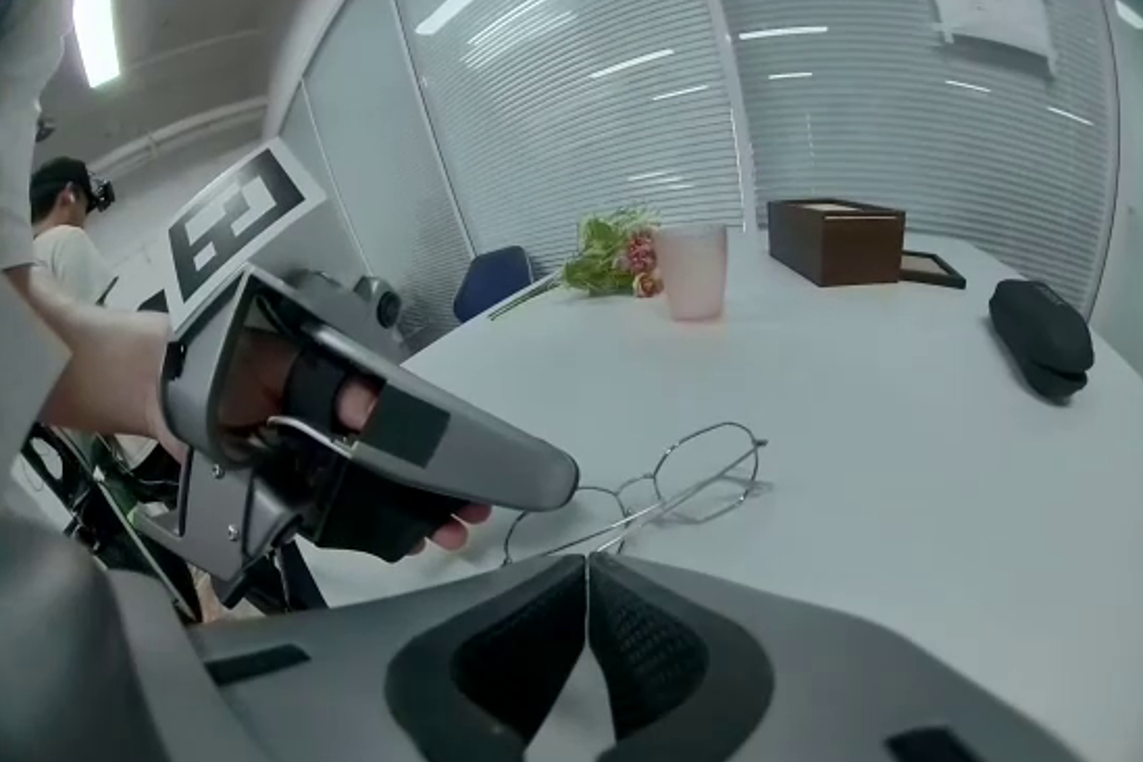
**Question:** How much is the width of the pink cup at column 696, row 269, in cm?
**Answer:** The pink cup at column 696, row 269: about 7.0 cm.

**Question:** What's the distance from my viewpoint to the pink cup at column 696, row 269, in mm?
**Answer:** I'd say 286 mm.

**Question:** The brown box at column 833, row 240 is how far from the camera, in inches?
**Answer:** Somewhere near 11.8 in.

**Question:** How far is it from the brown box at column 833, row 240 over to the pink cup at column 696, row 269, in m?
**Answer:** Roughly 0.204 m.

